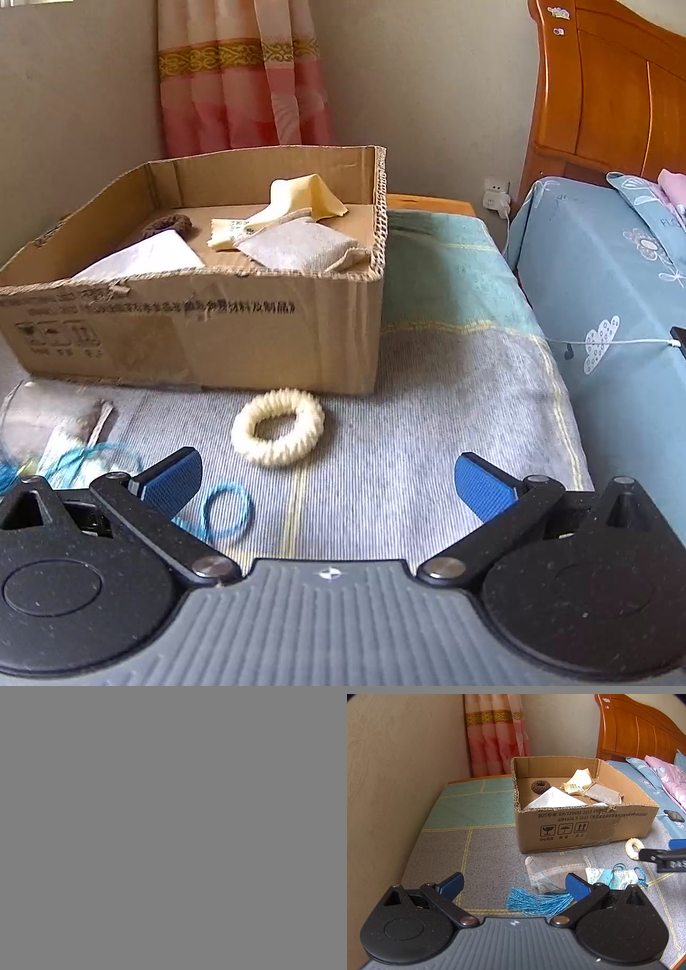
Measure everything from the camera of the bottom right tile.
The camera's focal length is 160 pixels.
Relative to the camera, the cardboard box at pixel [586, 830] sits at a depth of 20.9 cm.
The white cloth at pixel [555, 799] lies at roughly 29.0 cm from the camera.
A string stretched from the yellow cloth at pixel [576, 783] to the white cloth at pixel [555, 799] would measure 9.7 cm.
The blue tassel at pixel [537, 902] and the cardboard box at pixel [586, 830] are 12.0 cm apart.
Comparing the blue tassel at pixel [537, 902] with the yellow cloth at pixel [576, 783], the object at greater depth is the yellow cloth.
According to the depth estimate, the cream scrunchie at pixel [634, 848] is 22.5 cm from the camera.
